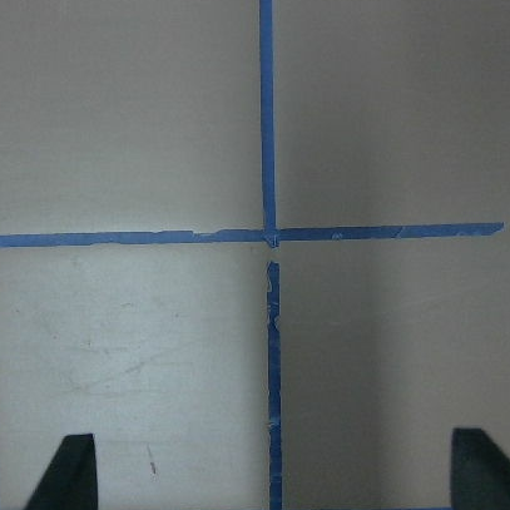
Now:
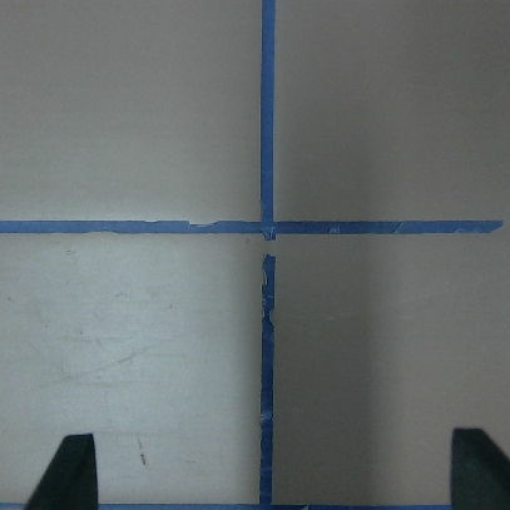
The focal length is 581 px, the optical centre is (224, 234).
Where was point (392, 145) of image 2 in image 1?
[392, 151]
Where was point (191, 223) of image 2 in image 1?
[195, 233]
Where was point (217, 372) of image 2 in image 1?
[224, 380]
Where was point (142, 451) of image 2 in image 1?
[152, 460]
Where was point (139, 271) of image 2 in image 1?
[145, 281]
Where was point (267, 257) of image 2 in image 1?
[271, 264]
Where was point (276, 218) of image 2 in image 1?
[279, 226]
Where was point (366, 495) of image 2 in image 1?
[376, 499]
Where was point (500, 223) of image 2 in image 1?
[501, 225]
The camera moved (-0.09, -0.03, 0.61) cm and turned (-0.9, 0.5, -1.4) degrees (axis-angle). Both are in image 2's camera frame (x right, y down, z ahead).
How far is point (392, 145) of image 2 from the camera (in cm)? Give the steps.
Same point in image 1: (392, 151)
Lens distortion: small
With the camera's turn undone = (392, 151) rotated by (0.9, -0.5, 1.4) degrees = (389, 146)
Shift in x = 389 - 392 = -3 px, too small to triangulate
Estimated depth: about 45.7 cm
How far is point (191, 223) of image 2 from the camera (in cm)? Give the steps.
Same point in image 1: (195, 233)
Lens distortion: small
With the camera's turn undone = (195, 233) rotated by (0.9, -0.5, 1.4) degrees = (190, 223)
Shift in x = 190 - 191 = -1 px, too small to triangulate
Estimated depth: about 46.5 cm
